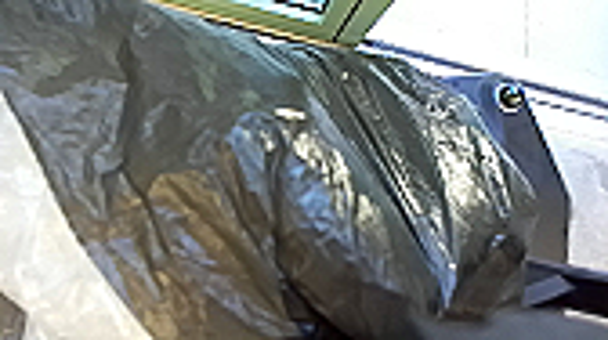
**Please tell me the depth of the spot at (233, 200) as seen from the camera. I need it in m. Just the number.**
0.135

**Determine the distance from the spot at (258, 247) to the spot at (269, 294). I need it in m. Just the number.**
0.035

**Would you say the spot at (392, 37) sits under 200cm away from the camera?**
Yes

